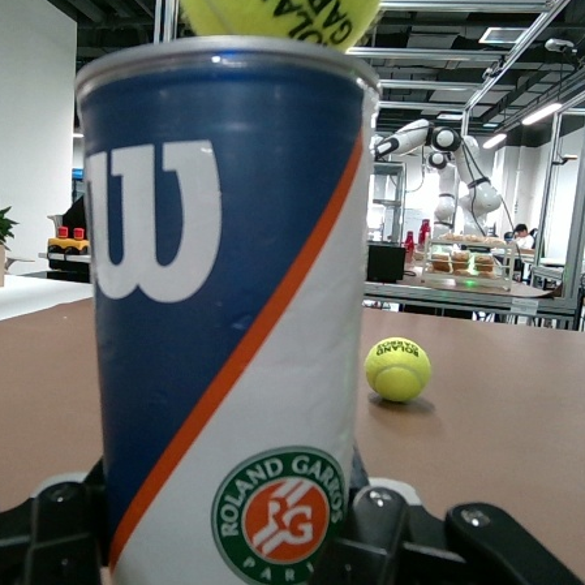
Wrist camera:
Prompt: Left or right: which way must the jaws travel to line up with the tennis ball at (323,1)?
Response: Right.

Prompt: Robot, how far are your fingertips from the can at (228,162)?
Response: 11.3 cm.

